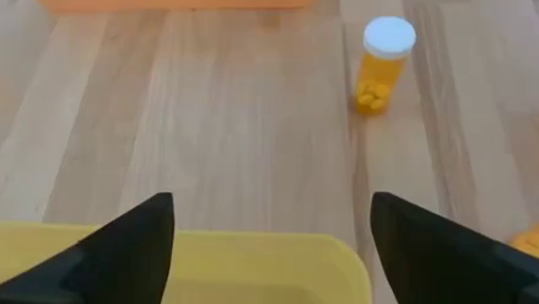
What's the z-distance of the white cap seen at [389, 33] from the camera? Give it in cm.
Answer: about 21.0 centimetres
I need the width of the white cap seen at [389, 33]. Give it in cm.
Answer: about 2.6 centimetres
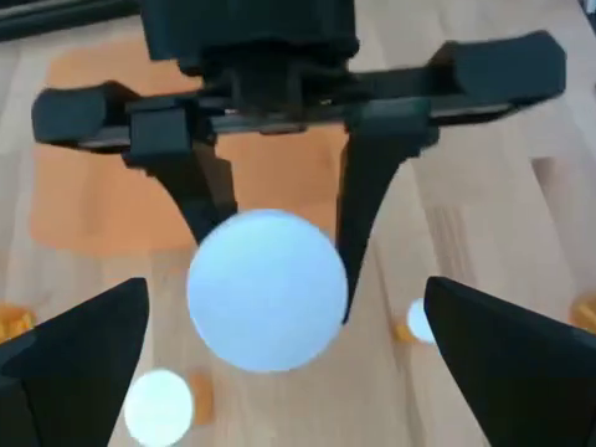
What's the z-distance of the white cap seen at [267, 289] from the camera? Give it in cm.
Answer: about 11.0 centimetres
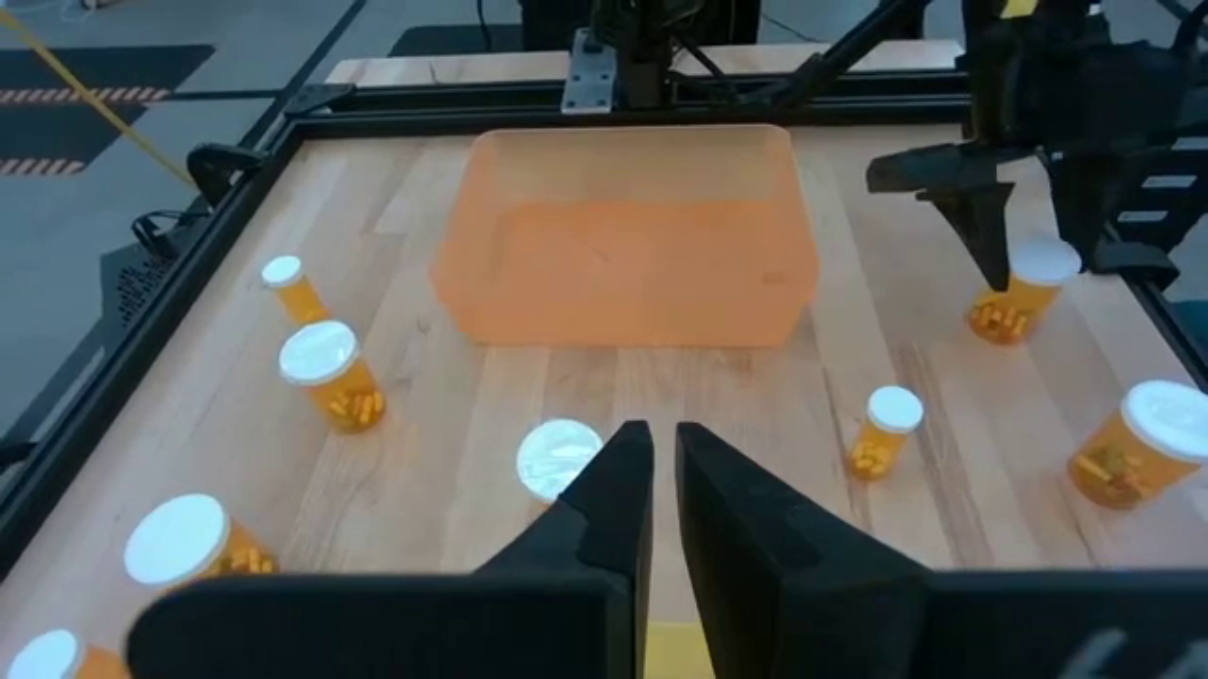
What's the z-distance of the white cap seen at [178, 538] from the camera? Give it in cm.
Answer: about 28.9 centimetres
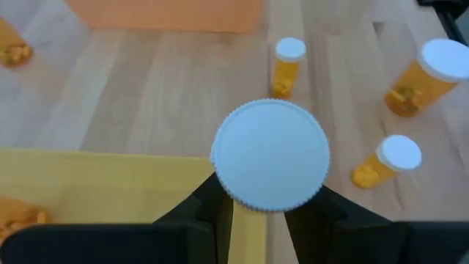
What's the z-distance of the white cap seen at [443, 56] from the camera? Give it in cm.
Answer: about 20.0 centimetres
